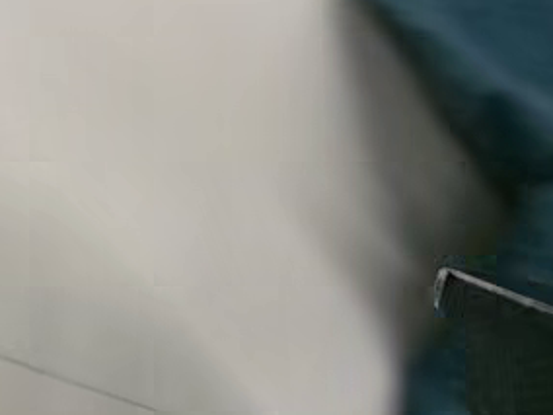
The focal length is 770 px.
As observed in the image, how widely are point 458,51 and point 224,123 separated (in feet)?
0.202

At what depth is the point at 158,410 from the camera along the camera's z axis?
0.134m

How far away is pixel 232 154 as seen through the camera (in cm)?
16.6

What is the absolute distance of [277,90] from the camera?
0.178m

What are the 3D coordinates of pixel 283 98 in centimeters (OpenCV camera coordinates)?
(0.1, -2.4, 17.7)

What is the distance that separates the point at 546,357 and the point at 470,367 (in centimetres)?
1.8

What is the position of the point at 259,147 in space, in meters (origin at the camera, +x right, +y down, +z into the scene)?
(-0.004, -0.013, 0.169)

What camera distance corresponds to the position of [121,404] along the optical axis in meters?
0.133

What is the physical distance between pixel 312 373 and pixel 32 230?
0.196 feet

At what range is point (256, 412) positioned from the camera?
0.139m

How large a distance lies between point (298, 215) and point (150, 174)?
0.032 m

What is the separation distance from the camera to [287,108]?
17.6 centimetres

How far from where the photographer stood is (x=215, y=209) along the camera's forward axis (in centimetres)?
15.8

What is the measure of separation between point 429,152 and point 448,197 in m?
0.012

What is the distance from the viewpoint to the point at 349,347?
0.495 feet

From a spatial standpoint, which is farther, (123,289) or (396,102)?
(396,102)

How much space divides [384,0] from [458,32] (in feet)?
0.064

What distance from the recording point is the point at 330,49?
18.8 centimetres

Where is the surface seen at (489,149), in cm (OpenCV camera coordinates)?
(4.7, -1.3, 18.2)

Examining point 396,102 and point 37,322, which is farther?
point 396,102
